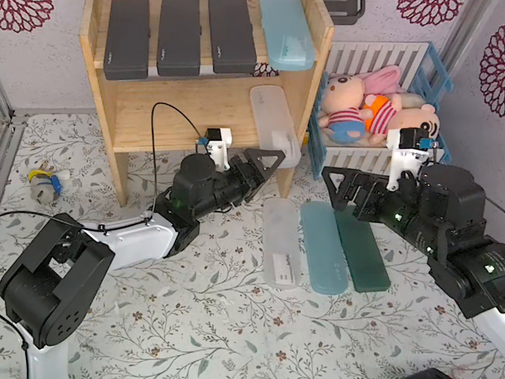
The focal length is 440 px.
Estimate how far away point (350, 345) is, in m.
0.842
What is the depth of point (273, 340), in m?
0.849
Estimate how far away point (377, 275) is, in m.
0.921
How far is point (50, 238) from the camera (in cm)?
52.6
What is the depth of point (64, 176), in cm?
109.0
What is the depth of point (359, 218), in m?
0.623
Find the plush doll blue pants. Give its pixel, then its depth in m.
(344, 121), 1.067 m
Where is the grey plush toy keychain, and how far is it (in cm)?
(46, 187), 101.8 cm
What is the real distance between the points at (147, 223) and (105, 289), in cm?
34.5
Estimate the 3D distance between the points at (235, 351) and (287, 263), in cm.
20.8
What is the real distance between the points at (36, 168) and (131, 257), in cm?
61.8
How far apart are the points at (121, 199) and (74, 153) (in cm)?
21.9
